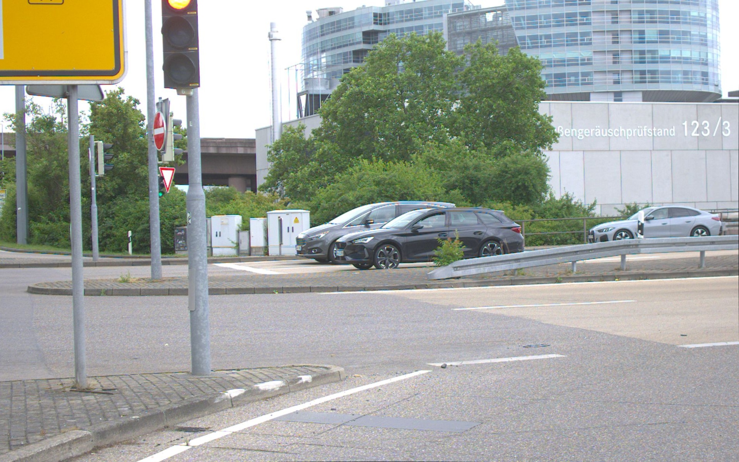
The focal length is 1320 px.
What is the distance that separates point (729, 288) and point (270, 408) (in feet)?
50.1

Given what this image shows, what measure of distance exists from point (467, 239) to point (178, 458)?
1772cm

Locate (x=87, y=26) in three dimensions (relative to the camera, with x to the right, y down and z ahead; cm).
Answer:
(-216, -153, 1020)

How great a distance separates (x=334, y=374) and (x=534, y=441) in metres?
3.40

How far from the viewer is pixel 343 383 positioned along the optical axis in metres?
11.5

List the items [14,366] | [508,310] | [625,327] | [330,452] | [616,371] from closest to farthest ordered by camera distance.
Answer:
[330,452], [616,371], [14,366], [625,327], [508,310]

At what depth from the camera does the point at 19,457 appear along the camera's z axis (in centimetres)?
735

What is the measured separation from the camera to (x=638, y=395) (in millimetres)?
10668

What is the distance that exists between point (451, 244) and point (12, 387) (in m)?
15.2

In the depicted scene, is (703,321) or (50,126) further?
(50,126)

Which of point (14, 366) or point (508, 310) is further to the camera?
point (508, 310)

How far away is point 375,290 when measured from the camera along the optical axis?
23870mm

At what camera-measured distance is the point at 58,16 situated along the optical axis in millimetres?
10154

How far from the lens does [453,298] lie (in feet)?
71.8

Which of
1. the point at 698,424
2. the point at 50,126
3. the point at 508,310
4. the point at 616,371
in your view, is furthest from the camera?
the point at 50,126

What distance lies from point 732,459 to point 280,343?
25.8ft

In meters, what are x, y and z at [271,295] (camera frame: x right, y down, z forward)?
(-1.67, 1.20, 23.02)

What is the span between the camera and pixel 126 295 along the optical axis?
23.3 meters

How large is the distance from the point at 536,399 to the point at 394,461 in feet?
9.66

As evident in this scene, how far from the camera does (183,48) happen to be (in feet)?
35.7

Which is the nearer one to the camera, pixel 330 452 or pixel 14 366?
pixel 330 452

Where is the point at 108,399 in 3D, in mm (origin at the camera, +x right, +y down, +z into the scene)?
(-1934, 1290, 9866)

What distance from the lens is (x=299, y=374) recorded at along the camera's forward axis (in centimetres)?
1176
